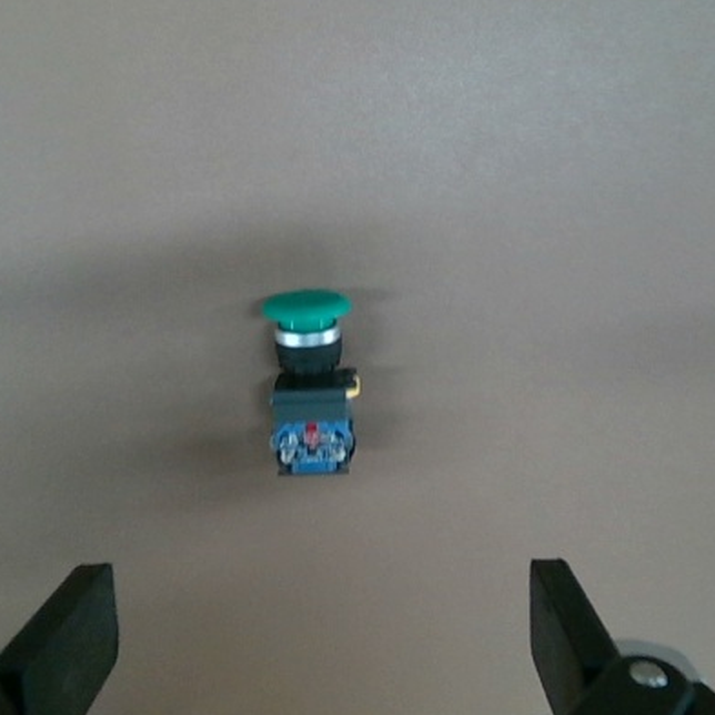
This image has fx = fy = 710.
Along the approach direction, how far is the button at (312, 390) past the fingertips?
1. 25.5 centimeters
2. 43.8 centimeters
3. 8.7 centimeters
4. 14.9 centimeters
4.
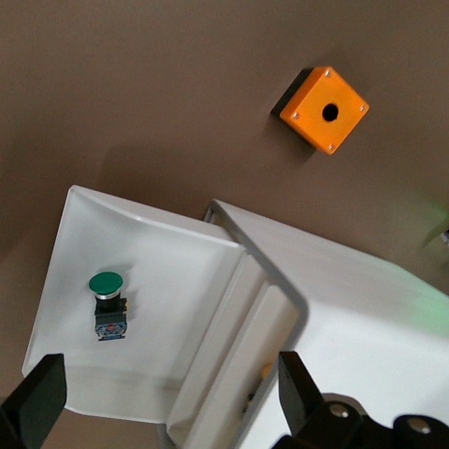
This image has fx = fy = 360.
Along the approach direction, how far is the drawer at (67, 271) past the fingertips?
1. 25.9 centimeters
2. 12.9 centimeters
1.
